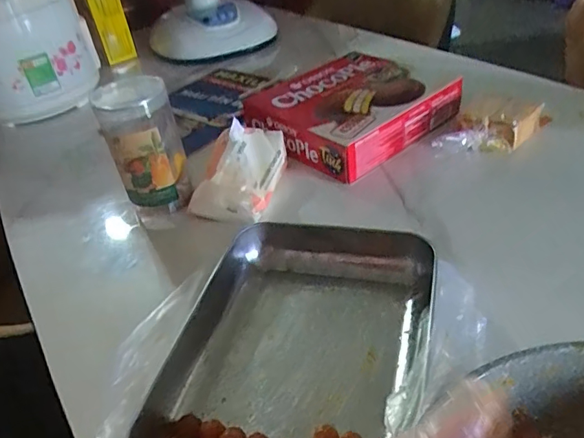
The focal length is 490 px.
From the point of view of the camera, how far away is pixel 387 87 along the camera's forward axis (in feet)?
2.266

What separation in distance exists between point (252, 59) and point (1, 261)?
63.4 centimetres

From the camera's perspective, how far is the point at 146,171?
57.5cm

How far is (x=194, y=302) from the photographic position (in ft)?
1.428

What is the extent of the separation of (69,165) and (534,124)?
2.667ft

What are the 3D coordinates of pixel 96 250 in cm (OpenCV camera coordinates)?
(-24.7, 4.0, 61.8)

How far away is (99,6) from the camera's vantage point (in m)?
1.071

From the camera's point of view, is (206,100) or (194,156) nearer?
(194,156)

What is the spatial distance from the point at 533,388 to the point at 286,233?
0.258 metres

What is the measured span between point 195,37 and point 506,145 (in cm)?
67.7

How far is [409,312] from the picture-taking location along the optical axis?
17.07 inches

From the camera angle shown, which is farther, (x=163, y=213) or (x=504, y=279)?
(x=163, y=213)

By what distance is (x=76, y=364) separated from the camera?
0.666 metres

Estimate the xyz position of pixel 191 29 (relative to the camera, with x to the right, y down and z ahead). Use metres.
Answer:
(-0.209, -0.395, 1.021)

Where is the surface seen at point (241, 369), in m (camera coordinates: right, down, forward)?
(-0.043, 0.127, 0.416)

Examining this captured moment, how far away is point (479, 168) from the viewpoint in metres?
0.596

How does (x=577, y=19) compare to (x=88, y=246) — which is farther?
(x=577, y=19)

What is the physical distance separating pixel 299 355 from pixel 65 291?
13.85 inches

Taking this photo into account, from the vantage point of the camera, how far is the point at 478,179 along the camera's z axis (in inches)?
22.86

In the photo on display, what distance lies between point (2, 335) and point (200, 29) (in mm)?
712

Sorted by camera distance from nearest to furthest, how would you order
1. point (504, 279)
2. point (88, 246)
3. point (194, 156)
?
point (504, 279), point (88, 246), point (194, 156)

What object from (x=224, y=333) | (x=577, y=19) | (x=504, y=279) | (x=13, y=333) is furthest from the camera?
(x=577, y=19)

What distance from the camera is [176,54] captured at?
105.0 centimetres
